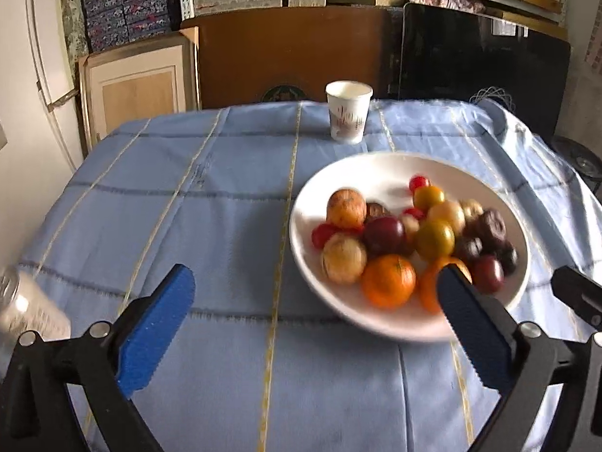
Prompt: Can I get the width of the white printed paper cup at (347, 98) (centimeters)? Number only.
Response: 6.2

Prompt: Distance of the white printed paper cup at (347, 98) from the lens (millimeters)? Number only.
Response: 430

